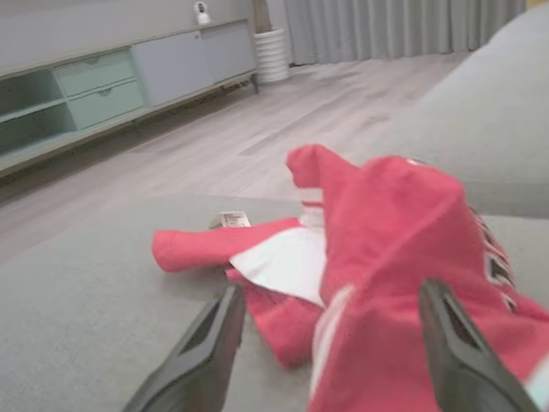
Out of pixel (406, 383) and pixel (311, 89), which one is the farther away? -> Pixel (311, 89).
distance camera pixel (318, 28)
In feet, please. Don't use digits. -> Thirteen feet.
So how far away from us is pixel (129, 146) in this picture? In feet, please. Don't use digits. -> Eight feet.
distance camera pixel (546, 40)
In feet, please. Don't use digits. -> Three feet.
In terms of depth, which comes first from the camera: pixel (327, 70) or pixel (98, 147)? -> Pixel (98, 147).
